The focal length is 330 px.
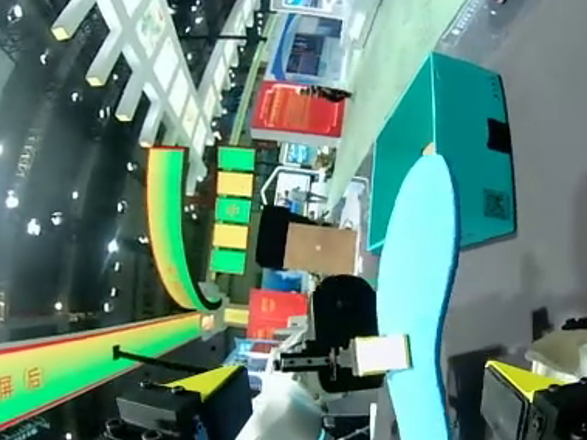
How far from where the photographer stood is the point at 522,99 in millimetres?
400

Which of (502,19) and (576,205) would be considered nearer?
(576,205)

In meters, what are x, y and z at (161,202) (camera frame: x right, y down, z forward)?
(-3.055, -0.453, 7.155)

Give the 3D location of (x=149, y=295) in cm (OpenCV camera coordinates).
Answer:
(-375.3, 177.6, 768.1)

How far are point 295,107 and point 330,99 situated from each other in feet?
2.84

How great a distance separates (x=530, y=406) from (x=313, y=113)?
7870 mm

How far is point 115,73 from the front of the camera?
5.75 m

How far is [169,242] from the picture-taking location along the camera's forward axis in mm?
7300

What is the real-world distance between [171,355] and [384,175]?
27.211 feet

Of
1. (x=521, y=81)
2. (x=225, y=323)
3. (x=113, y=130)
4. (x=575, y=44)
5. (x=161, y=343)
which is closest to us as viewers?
(x=575, y=44)

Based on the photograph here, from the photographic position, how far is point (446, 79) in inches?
17.77

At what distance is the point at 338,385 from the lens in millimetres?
266

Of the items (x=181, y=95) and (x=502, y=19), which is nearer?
(x=502, y=19)

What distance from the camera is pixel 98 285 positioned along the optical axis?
19.965ft

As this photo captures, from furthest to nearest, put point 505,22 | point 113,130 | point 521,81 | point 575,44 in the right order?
1. point 113,130
2. point 505,22
3. point 521,81
4. point 575,44

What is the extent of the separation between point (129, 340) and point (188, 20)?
7.74m

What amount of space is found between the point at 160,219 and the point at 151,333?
8.852 ft

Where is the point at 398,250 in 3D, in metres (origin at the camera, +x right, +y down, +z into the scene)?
(0.074, 0.021, 0.224)

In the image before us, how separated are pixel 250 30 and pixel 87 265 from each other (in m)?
7.43

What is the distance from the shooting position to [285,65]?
7613 mm

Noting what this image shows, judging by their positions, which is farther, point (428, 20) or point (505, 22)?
point (428, 20)

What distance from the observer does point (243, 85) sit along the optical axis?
8.51 metres

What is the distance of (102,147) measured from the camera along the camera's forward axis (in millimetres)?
5943
